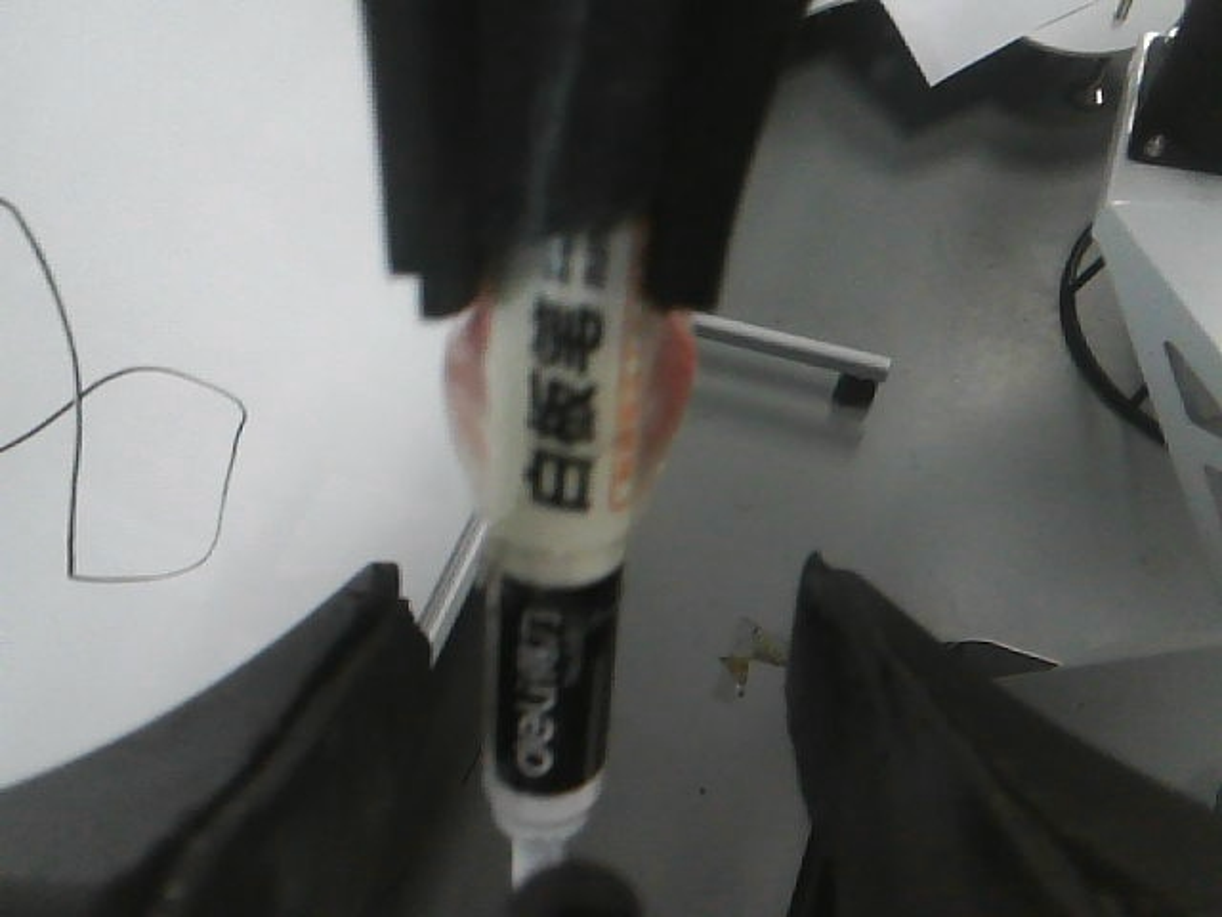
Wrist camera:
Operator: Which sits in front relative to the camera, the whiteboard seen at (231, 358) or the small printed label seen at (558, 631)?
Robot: small printed label
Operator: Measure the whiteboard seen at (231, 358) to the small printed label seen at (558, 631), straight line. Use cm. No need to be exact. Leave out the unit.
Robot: 32
